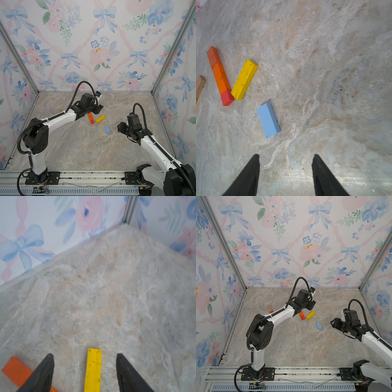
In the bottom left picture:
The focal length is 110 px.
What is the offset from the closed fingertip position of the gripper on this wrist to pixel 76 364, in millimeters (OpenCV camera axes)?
(-36, 91, 138)

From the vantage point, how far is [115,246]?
0.447 metres

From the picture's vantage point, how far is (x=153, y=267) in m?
0.406

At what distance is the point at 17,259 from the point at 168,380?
483 millimetres

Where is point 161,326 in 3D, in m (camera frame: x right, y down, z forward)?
(0.159, 0.078, 0.300)

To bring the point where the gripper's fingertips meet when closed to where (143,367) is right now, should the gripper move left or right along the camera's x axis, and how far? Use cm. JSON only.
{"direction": "right", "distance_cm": 10.8}

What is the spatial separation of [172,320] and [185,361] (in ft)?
0.289

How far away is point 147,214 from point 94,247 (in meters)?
0.298

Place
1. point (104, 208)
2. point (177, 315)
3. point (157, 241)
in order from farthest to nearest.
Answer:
point (157, 241) > point (104, 208) > point (177, 315)

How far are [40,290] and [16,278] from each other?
0.107m

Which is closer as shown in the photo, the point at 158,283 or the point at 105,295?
the point at 105,295

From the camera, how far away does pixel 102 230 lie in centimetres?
52.3

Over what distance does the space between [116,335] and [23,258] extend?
1.160ft

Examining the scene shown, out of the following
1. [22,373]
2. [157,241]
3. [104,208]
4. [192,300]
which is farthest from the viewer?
[157,241]

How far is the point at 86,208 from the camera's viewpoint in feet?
1.300

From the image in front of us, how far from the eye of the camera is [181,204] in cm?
44.1

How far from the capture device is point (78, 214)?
15.30 inches

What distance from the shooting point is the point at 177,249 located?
20.27 inches

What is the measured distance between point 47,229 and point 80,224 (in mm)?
135

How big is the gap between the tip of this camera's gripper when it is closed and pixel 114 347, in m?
0.184

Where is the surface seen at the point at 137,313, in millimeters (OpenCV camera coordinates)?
(105, 50, 311)

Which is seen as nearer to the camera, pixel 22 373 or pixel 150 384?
pixel 22 373

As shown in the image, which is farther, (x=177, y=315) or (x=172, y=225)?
(x=172, y=225)

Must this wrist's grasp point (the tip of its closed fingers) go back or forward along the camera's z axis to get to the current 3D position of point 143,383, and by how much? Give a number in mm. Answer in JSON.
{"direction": "back", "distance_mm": 28}

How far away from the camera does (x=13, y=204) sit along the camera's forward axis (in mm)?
243

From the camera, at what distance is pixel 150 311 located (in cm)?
31.7

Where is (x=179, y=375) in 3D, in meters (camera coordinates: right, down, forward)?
(0.169, 0.161, 0.249)
